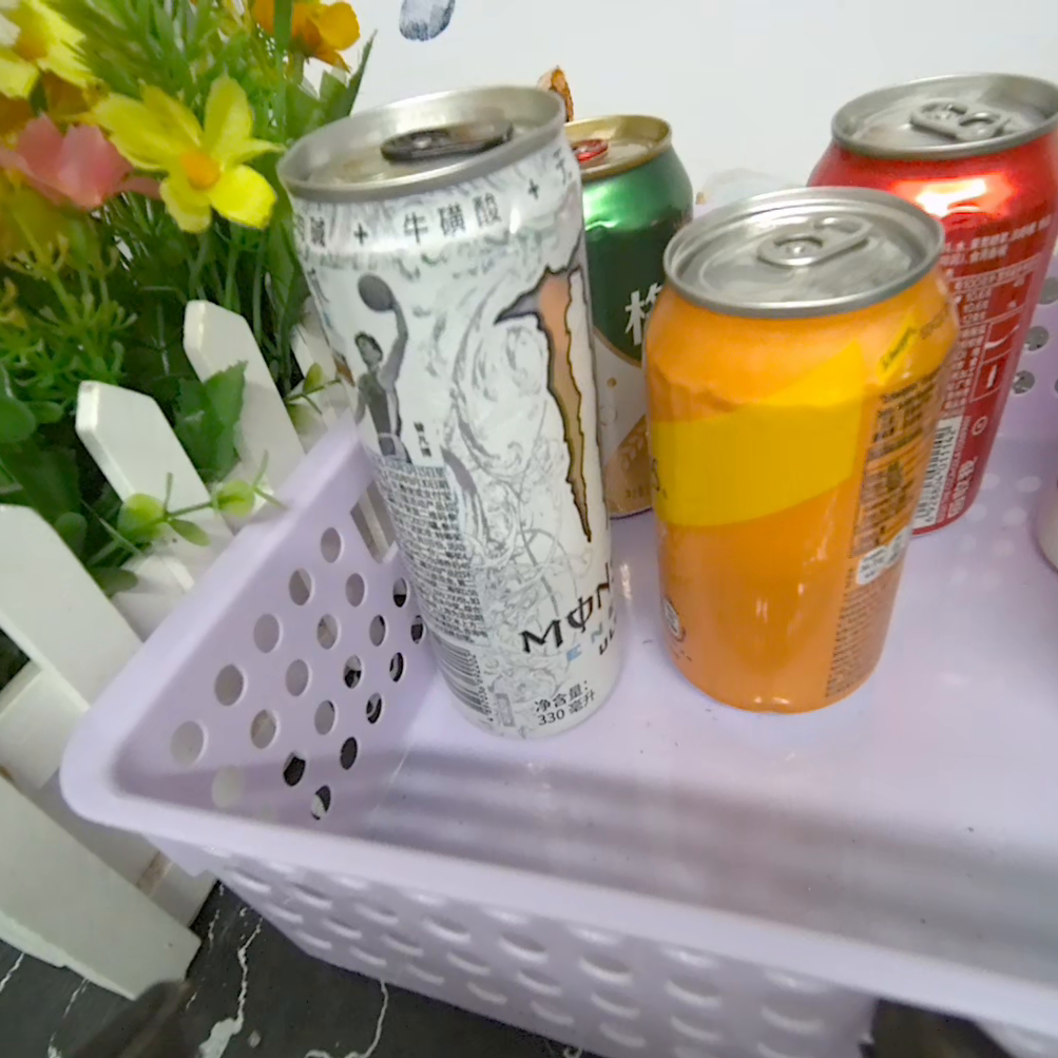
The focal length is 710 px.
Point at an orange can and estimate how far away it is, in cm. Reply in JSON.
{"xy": [802, 323], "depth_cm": 14.3}
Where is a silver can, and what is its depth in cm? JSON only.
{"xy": [436, 187], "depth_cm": 12.3}
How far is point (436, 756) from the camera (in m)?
0.22
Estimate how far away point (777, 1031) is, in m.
0.11
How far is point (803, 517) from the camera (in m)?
0.16
